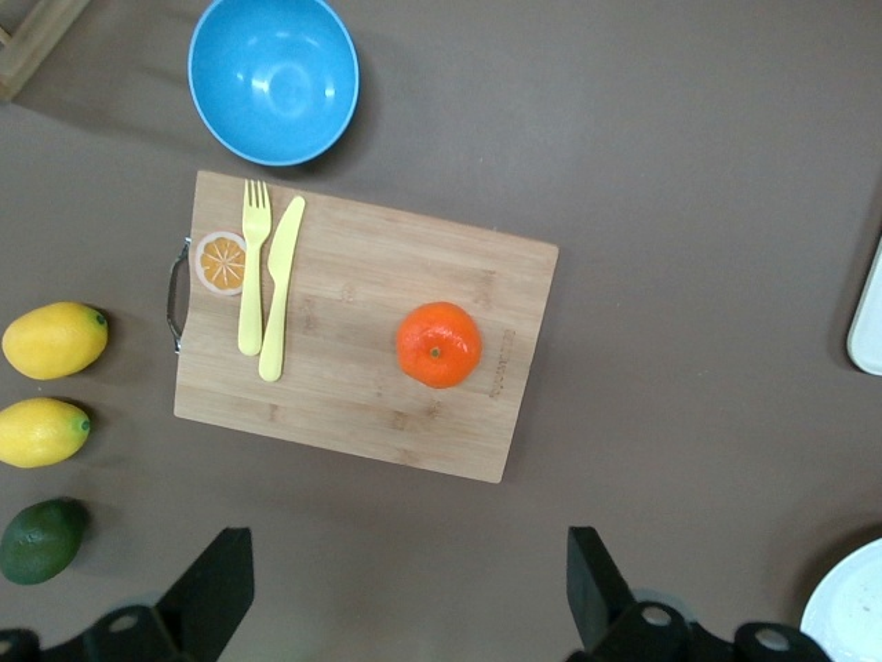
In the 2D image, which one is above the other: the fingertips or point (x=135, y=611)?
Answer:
The fingertips
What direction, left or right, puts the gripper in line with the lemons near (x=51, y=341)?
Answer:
Left
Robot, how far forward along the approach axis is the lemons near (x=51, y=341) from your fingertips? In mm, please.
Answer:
294 mm
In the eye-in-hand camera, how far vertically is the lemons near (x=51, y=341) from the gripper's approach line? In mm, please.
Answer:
Up by 33 mm
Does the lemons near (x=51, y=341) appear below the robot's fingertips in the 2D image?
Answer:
No
